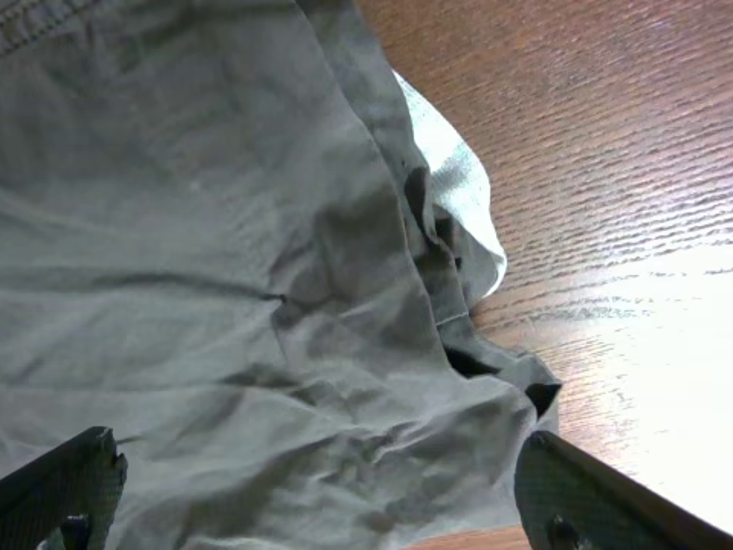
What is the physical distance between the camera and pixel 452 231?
0.175 m

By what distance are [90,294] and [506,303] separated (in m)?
0.161

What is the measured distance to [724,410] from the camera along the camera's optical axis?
20.3cm

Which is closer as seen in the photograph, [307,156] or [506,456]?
[307,156]

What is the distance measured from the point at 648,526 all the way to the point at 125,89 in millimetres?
175

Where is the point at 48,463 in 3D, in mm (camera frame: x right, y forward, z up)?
(-48, 70, -29)

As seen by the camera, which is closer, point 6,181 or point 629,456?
point 6,181

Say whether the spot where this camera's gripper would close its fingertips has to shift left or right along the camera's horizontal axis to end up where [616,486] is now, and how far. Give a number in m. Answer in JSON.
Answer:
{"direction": "right", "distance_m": 0.044}

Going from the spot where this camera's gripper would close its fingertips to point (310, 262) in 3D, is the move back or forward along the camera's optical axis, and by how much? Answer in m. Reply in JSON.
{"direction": "forward", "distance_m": 0.084}

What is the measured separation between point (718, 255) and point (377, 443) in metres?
0.141

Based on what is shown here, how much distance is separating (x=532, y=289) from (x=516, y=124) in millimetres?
59

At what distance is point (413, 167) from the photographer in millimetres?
166

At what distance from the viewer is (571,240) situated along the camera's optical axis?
7.00 inches

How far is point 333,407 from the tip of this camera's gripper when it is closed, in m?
0.110

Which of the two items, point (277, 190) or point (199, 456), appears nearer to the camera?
point (277, 190)

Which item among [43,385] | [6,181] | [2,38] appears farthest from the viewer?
[43,385]

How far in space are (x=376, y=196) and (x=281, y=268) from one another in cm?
4.4

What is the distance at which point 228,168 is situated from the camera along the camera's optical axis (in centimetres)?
16.9

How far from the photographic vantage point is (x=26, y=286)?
0.617 feet

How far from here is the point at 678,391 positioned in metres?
0.201

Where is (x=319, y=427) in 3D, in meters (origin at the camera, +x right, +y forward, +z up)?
(-0.020, 0.208, -0.064)

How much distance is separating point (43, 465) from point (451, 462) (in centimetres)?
16.5

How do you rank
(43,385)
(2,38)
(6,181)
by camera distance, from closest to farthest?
(2,38) < (6,181) < (43,385)

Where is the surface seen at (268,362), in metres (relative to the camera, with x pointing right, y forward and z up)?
(-0.040, 0.196, -0.035)

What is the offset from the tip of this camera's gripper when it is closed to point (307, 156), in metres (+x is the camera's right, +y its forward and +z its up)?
(-0.010, 0.070, 0.074)

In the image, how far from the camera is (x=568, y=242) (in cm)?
17.8

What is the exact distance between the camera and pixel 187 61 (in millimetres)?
154
